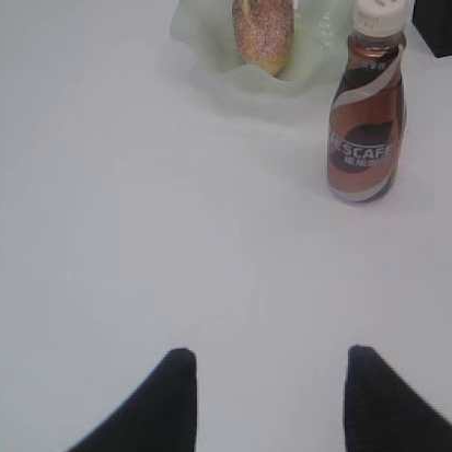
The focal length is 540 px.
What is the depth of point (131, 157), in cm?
50.4
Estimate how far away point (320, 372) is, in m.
0.366
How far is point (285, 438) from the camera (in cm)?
34.1
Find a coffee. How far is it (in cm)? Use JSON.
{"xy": [368, 120], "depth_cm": 38.1}
